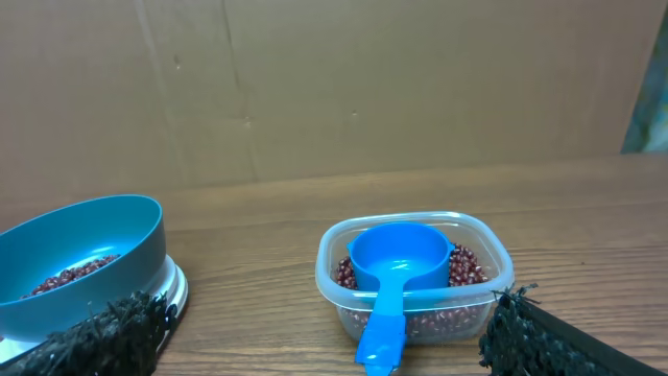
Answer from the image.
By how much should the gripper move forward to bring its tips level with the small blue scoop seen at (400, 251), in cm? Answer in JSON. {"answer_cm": 21.1}
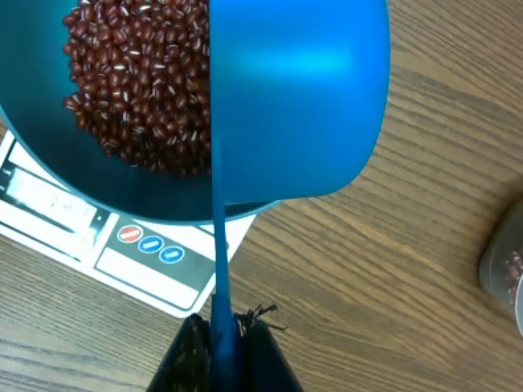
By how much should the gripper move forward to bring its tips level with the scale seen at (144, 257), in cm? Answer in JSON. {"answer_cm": 15.3}
